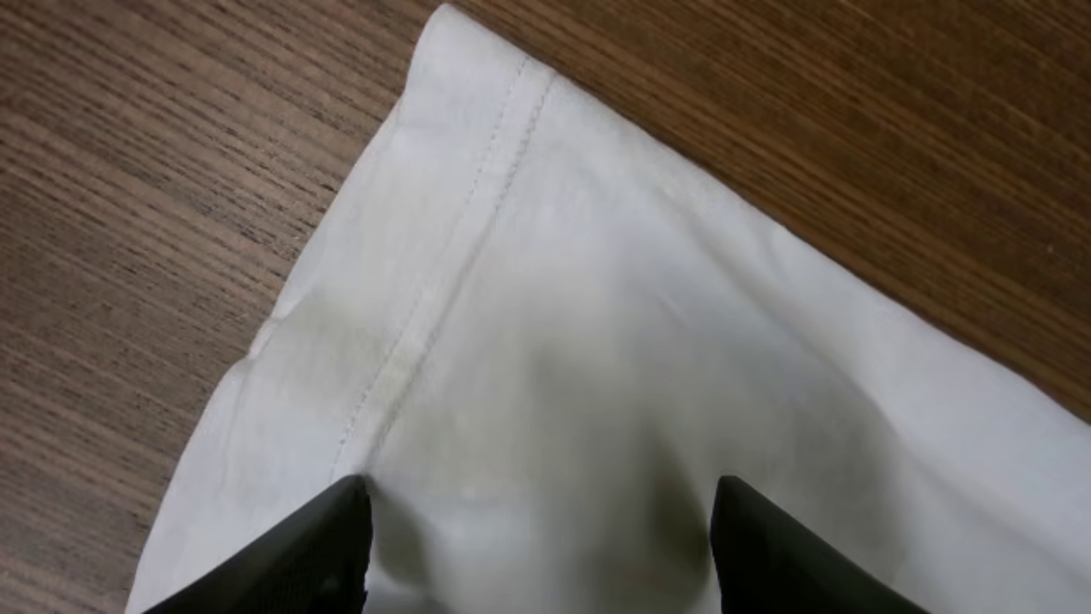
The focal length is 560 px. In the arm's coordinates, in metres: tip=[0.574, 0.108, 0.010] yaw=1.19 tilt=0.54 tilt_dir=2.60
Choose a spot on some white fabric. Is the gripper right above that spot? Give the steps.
White fabric: at (558, 341)
Spot straight below the gripper: (534, 483)
Offset right in the image: about 0.005 m
Offset up in the image: about 0.029 m
Image right, in the arm's axes = (cos(yaw), sin(yaw)) = (cos(1.19), sin(1.19)) = (0.372, 0.928)
Image up, in the arm's axes = (-sin(yaw), cos(yaw)) = (-0.928, 0.372)
Move = offset right * image right + offset up * image up = 0.005 * (0.372, 0.928) + 0.029 * (-0.928, 0.372) = (-0.025, 0.015) m
Goal = tip + move = (0.574, 0.108) + (-0.025, 0.015) = (0.549, 0.123) m
Distance to move = sqrt((-0.025)^2 + 0.015^2) = 0.029 m
Lined up (within 0.02 m)? 0.029 >= 0.02, so no
